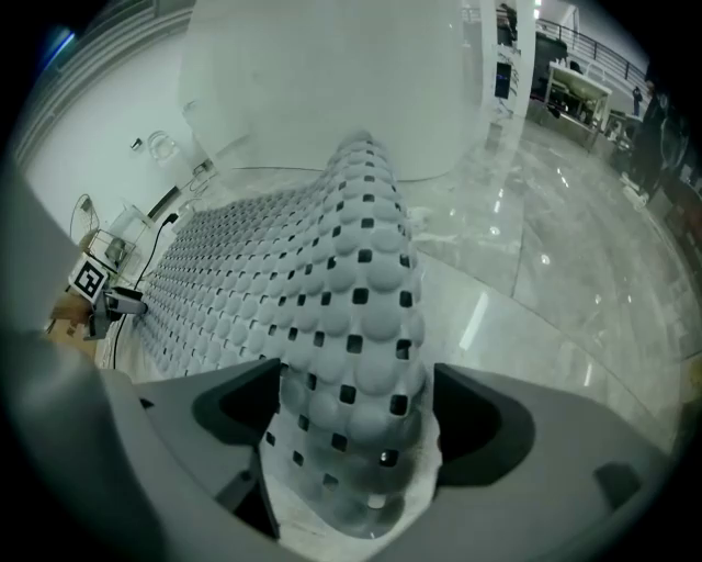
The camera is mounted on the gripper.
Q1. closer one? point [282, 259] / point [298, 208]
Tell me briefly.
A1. point [282, 259]

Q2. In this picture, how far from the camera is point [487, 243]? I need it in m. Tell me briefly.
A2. 0.146 m.

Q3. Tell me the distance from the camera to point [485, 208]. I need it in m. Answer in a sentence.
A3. Point [485, 208] sits about 0.172 m away.

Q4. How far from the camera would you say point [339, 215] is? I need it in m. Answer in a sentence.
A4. It's roughly 0.122 m from the lens.

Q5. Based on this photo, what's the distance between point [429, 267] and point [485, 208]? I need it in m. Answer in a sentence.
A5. The distance is about 0.134 m.

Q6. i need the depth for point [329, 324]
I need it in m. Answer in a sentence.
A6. That's 0.103 m.

